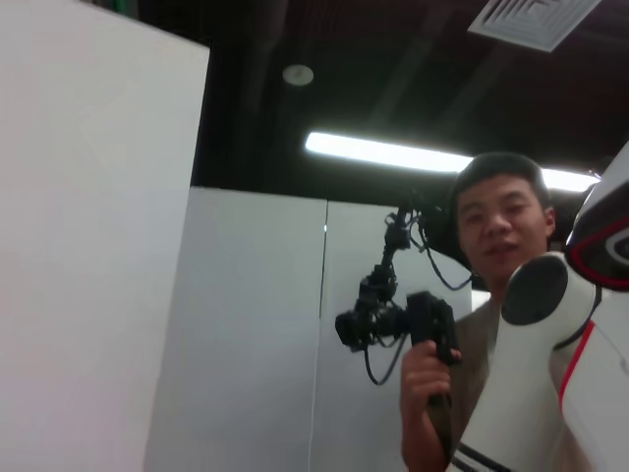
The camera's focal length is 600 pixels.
Operator: which one closer to camera, the surface at (222, 176) or the person seen at (491, 256)?
Robot: The person seen at (491, 256)
Operator: Where along the depth axis is the surface at (264, 279), counting from the camera?
Robot: 1.47m
Operator: Depth estimate for the surface at (327, 58), please.
Robot: 3.45m
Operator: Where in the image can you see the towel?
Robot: Not in the image
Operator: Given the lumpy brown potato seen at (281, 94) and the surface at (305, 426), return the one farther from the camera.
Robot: No lumpy brown potato in this image
